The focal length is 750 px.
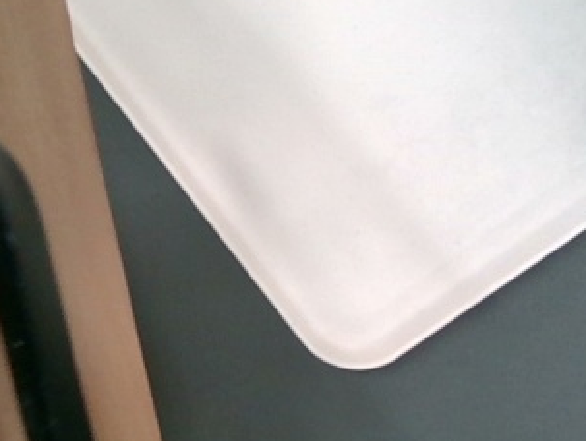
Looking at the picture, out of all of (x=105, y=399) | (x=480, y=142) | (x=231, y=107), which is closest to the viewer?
(x=105, y=399)

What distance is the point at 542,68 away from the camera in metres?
0.354

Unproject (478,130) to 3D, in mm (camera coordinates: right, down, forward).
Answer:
(88, -42, 364)

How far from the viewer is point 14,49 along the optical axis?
0.214 meters

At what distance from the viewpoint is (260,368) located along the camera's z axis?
0.408 meters

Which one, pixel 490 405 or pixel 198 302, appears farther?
pixel 198 302

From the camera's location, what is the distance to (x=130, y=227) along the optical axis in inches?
16.33

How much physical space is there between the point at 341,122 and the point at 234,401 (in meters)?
0.165

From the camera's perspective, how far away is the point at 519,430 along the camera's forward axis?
0.381 metres

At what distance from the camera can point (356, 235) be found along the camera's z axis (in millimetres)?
383

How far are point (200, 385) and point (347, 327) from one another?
9.4cm

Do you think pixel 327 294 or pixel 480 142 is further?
pixel 327 294

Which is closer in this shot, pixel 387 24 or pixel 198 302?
pixel 387 24

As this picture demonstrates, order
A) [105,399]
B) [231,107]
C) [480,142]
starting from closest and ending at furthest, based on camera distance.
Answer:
1. [105,399]
2. [480,142]
3. [231,107]

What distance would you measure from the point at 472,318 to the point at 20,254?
28.7cm

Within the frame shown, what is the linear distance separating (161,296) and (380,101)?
0.160 m

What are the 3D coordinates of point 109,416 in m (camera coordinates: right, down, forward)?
(-0.055, 0.059, 0.218)

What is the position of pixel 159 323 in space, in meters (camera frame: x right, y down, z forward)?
(-0.076, 0.059, 0.419)

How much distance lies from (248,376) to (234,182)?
108 mm

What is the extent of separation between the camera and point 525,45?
0.355 metres

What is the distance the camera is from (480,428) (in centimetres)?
38.5

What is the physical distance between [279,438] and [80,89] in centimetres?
24.0

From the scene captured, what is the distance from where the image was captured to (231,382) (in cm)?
41.4
